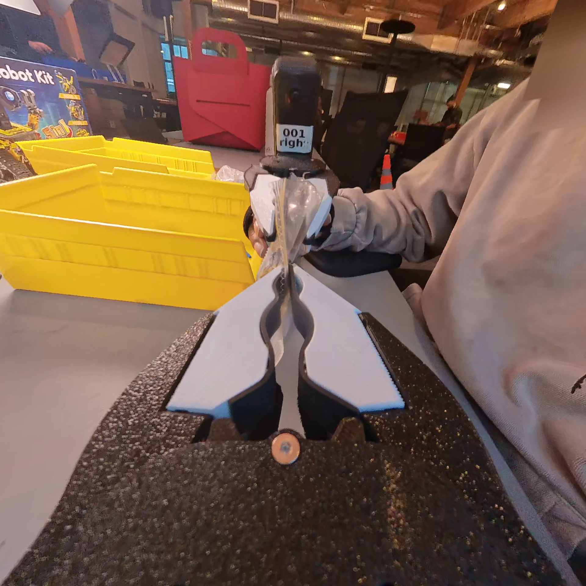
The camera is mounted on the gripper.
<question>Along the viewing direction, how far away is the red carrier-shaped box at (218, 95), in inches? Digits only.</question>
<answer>34.2</answer>
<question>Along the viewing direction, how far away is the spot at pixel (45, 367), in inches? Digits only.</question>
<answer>8.4</answer>
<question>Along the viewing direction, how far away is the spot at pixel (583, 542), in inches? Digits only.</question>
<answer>6.7</answer>
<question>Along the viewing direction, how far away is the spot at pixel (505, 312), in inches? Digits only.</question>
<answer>8.8</answer>
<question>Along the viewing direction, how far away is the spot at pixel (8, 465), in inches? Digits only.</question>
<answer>6.2</answer>
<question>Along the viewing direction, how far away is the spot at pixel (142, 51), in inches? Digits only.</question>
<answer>108.0</answer>
